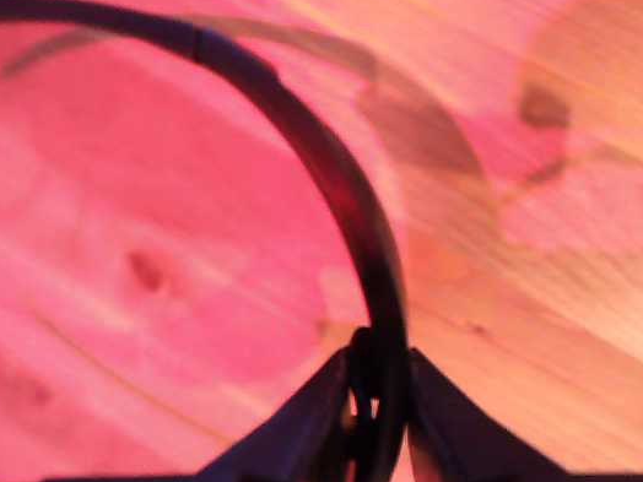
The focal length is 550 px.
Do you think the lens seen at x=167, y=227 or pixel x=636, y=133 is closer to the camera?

pixel x=636, y=133

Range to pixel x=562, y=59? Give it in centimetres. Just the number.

12.3

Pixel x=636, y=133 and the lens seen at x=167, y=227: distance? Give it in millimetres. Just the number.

136

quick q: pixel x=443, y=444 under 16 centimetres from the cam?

Yes

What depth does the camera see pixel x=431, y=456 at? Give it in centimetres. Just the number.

9.5

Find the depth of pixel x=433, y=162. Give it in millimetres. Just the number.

142

